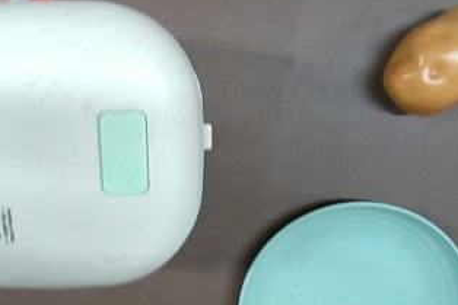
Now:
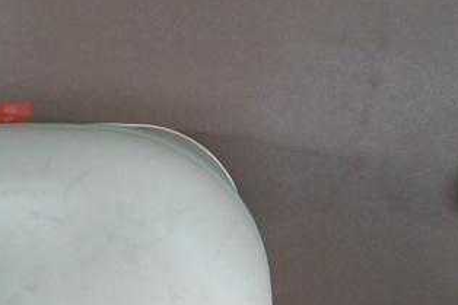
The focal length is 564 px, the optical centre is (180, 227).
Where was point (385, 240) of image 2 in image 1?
[309, 119]
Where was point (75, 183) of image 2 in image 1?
[82, 24]
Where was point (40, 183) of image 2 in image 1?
[62, 24]
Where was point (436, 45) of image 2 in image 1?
out of view
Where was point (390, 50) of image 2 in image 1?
out of view
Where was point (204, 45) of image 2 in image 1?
out of view
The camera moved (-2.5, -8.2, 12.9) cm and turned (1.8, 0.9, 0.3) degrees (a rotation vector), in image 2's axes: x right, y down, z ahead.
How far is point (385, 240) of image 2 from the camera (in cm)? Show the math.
Match in image 1: (309, 119)
Lens distortion: small
Corrected for the turn = (309, 119) rotated by (-1.8, -0.9, -0.3) degrees = (299, 137)
Shift in y = 137 - 240 = -103 px
Pixels from centre = 137 - 227 = -90 px
Depth = (focal length × move down - pixels from centre × move ahead) / shift = (564 × (-8.2) - (-90) × 12.9) / (-103) = (-4624.8 - (-1161)) / (-103) = -3463.8 / (-103) = 33.6 cm
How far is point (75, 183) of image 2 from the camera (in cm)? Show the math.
Match in image 1: (82, 24)
Lens distortion: small
Corrected for the turn = (82, 24) rotated by (-1.8, -0.9, -0.3) degrees = (73, 44)
Shift in y = 44 - 183 = -139 px
Pixels from centre = 44 - 227 = -183 px
Depth = (focal length × move down - pixels from centre × move ahead) / shift = (564 × (-8.2) - (-183) × 12.9) / (-139) = (-4624.8 - (-2360.7)) / (-139) = -2264.1 / (-139) = 16.3 cm
